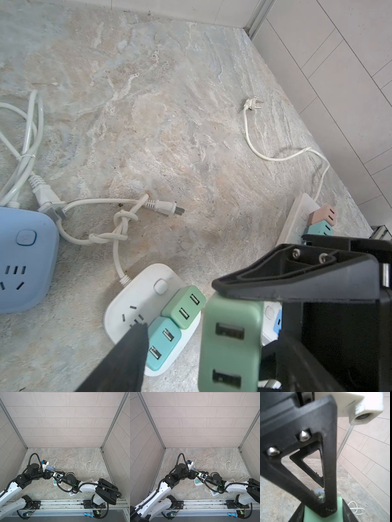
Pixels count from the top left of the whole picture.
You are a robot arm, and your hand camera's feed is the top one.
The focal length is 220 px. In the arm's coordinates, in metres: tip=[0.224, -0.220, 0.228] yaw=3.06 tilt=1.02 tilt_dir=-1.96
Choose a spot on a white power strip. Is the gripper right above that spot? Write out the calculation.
White power strip: at (142, 289)
Spot straight below the gripper: (208, 335)
Offset right in the picture ≈ 0.004 m
Offset up in the picture ≈ 0.046 m
Picture right, in the arm's axes = (cos(yaw), sin(yaw)) = (cos(3.06), sin(3.06)) = (-0.997, 0.082)
Picture up, in the arm's axes = (-sin(yaw), cos(yaw)) = (-0.082, -0.997)
Move = offset right · picture right + offset up · picture up = 0.004 · (-0.997, 0.082) + 0.046 · (-0.082, -0.997) = (-0.008, -0.046) m
New position = tip + move = (0.224, -0.220) + (-0.008, -0.046) = (0.216, -0.266) m
Distance to move = √((-0.008)² + (-0.046)²) = 0.047 m
Lined up (within 0.02 m)? 0.047 ≥ 0.02, so no
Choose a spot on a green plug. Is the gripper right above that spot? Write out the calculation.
Green plug: at (230, 342)
Spot straight below the gripper: (208, 335)
Offset right in the picture ≈ 0.008 m
Offset up in the picture ≈ -0.002 m
Picture right, in the arm's axes = (cos(yaw), sin(yaw)) = (cos(3.06), sin(3.06)) = (-0.997, 0.082)
Picture up, in the arm's axes = (-sin(yaw), cos(yaw)) = (-0.082, -0.997)
Move = offset right · picture right + offset up · picture up = 0.008 · (-0.997, 0.082) + (-0.002) · (-0.082, -0.997) = (-0.008, 0.003) m
New position = tip + move = (0.224, -0.220) + (-0.008, 0.003) = (0.216, -0.217) m
Distance to move = √((-0.008)² + 0.003²) = 0.009 m
Lined up (within 0.02 m)? 0.009 < 0.02, so yes
